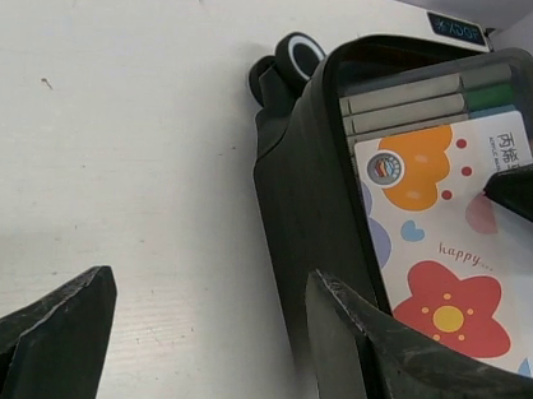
* **gripper lateral delta to the luggage wheel at (300, 52):** 0.06m right
